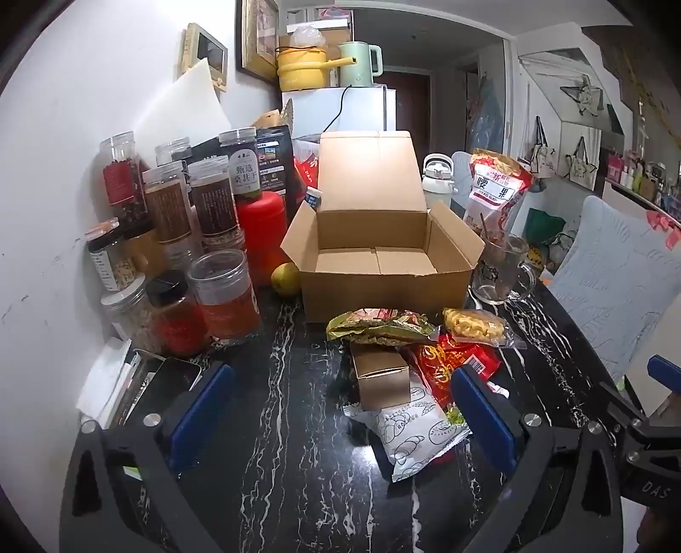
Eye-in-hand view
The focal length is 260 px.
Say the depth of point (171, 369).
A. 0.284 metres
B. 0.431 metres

A. 0.284 metres

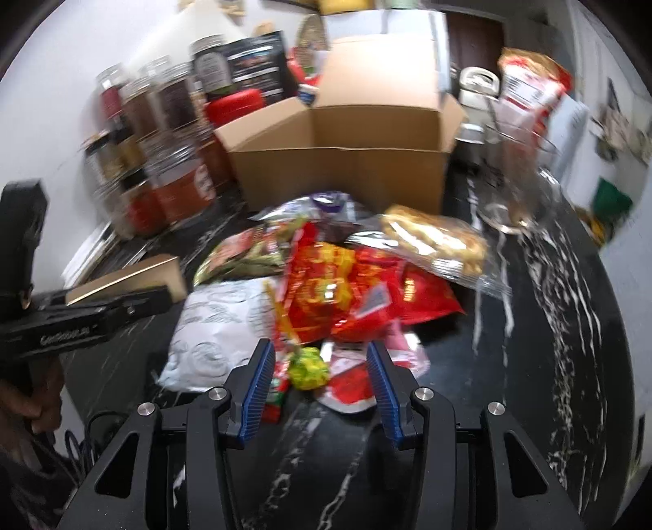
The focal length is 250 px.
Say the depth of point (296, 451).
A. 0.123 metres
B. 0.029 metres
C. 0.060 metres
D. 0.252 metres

A. 0.123 metres

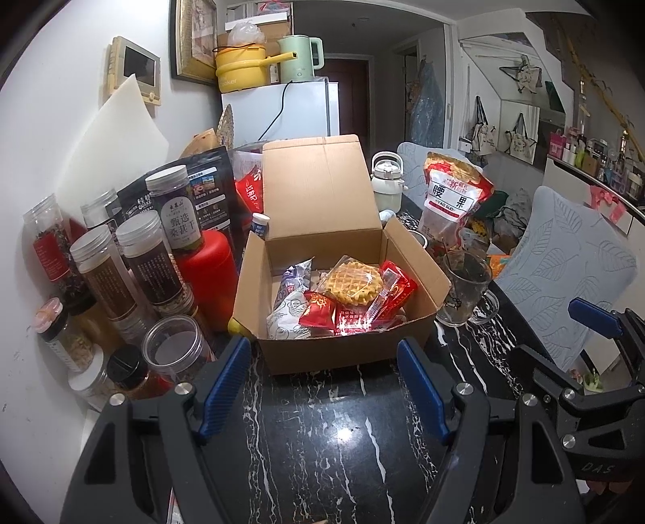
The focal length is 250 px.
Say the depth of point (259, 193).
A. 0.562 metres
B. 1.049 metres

A. 0.562 metres

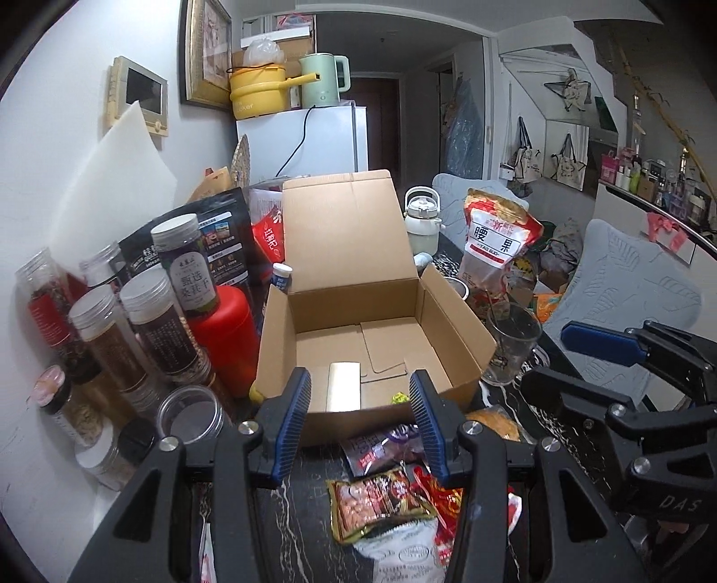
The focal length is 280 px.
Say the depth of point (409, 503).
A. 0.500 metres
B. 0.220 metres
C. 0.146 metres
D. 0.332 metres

B. 0.220 metres

